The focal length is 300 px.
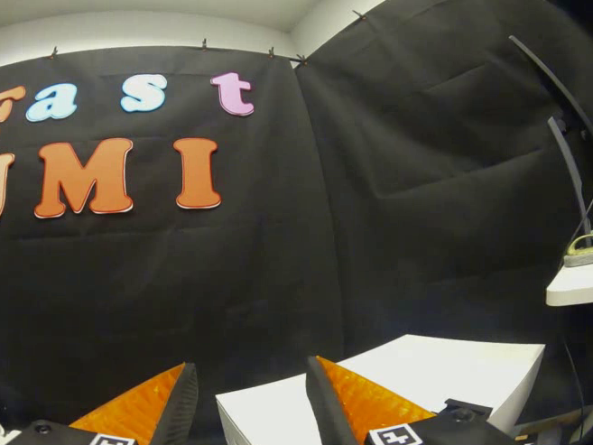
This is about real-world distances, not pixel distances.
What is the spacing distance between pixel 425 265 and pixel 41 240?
4.445ft

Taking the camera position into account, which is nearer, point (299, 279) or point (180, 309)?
point (180, 309)

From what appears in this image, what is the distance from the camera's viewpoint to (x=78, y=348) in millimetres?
755

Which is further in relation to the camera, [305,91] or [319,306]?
[305,91]

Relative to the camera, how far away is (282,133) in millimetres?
1268

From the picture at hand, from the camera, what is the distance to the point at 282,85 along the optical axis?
1345mm

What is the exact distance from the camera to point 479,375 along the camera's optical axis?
0.38 m

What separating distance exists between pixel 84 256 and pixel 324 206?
3.187ft

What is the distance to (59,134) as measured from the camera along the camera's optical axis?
81.8 cm

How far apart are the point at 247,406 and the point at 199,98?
4.122ft

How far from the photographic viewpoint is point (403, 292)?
101.4 centimetres

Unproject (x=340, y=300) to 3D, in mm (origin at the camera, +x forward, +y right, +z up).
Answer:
(1211, 196, -372)

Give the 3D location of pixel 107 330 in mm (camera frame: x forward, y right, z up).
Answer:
(819, -653, -433)

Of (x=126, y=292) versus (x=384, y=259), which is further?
(x=384, y=259)

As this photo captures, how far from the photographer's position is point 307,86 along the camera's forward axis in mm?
1358

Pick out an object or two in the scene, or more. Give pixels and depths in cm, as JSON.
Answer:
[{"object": "white drawer cabinet", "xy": [447, 379], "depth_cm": 40.3}]

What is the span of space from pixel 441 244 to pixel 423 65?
2.425 feet

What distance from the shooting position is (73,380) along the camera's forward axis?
2.359ft
